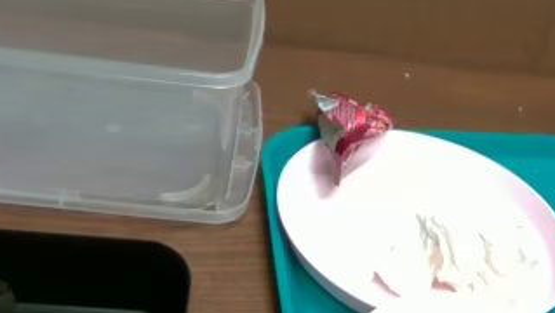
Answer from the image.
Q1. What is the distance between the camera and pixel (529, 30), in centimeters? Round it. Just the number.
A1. 60

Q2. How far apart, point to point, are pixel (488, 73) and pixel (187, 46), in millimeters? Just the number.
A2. 337

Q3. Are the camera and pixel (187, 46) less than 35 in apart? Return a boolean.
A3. True

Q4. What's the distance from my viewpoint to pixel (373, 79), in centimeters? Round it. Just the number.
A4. 56

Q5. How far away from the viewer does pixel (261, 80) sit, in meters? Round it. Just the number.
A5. 0.53

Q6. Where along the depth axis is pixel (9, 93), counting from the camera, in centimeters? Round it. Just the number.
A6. 31

